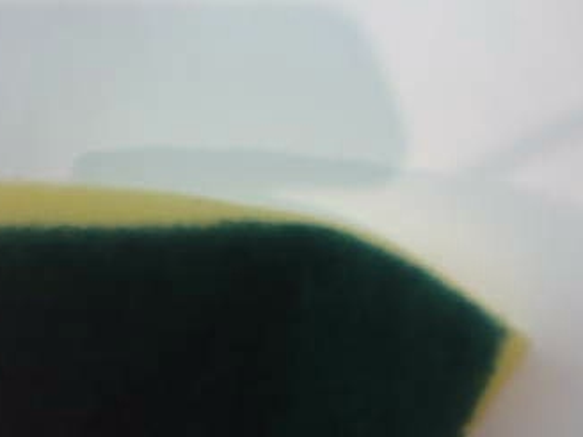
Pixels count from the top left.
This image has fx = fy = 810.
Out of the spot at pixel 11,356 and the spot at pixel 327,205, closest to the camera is the spot at pixel 11,356.
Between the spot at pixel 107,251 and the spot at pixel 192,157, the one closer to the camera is the spot at pixel 107,251.
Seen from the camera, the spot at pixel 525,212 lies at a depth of 105 mm.
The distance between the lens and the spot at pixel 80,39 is 122 mm.
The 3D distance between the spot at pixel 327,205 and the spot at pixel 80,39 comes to 45 mm.
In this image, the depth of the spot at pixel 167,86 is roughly 118 mm.
